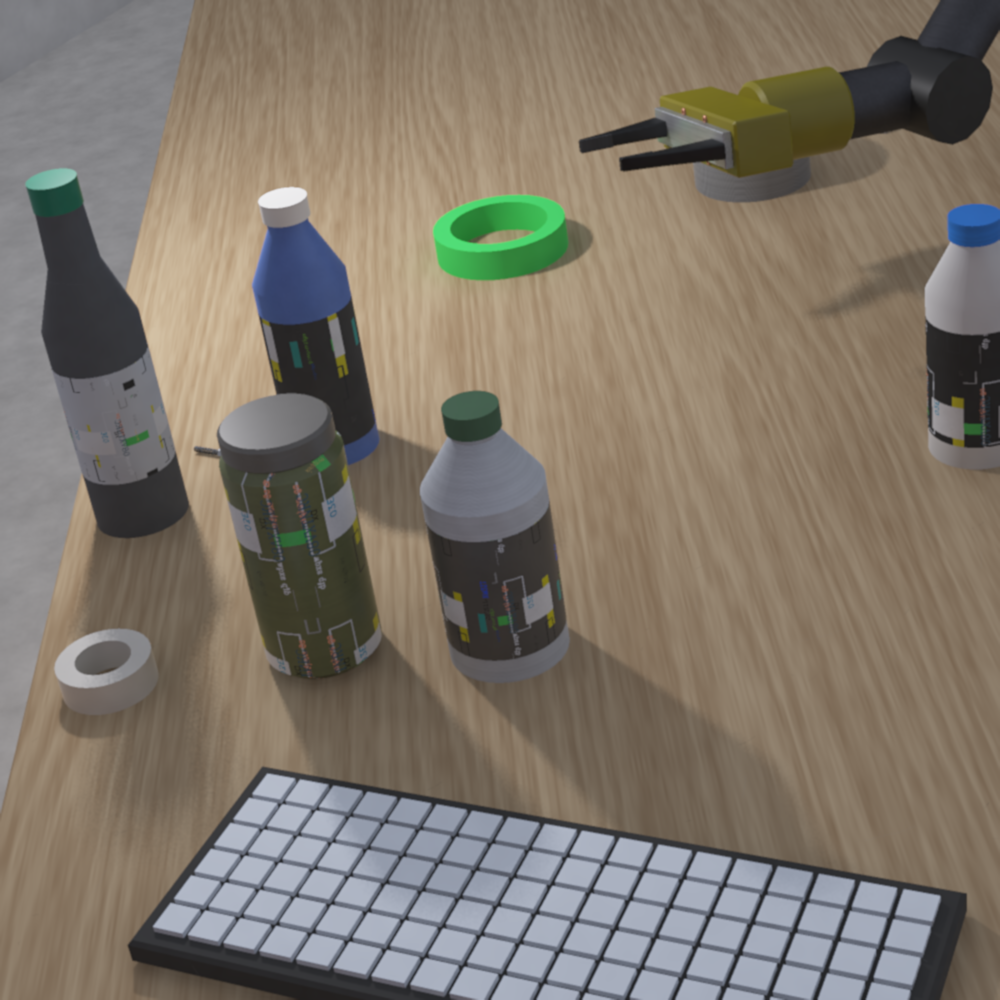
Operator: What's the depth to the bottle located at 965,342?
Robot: Around 1.124 meters
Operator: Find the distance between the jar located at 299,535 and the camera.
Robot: Around 1.023 meters
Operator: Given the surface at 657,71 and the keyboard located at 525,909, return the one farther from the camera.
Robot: The surface at 657,71
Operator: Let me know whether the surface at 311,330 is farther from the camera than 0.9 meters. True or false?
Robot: True
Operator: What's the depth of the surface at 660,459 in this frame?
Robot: Around 1.226 meters
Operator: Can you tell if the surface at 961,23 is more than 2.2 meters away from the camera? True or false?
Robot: False
